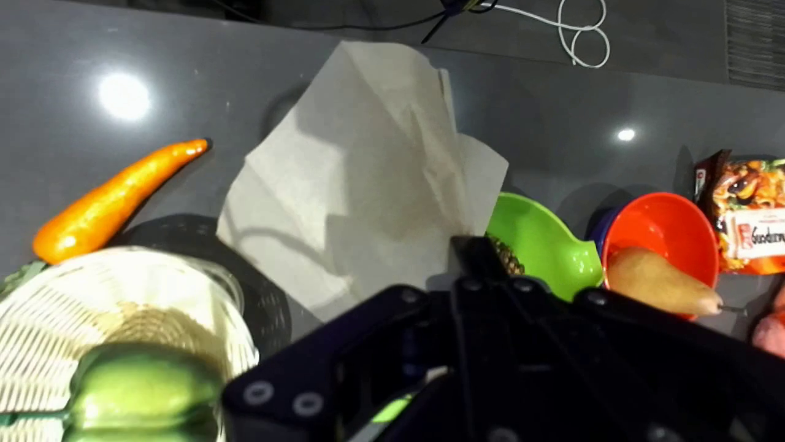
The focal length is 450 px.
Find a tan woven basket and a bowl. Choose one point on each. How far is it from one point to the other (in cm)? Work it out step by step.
Tan woven basket: at (124, 293), depth: about 29.1 cm
Bowl: at (660, 224), depth: about 48.4 cm
Difference across the image: about 46.4 cm
Depth difference = 48.4 - 29.1 = 19.3 cm
Distance = sqrt(difference across the image^2 + depth difference^2) = sqrt(46.4^2 + 19.3^2) = 50.3 cm
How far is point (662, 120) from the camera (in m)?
0.511
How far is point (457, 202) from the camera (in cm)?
18.2
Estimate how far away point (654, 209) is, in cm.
46.6
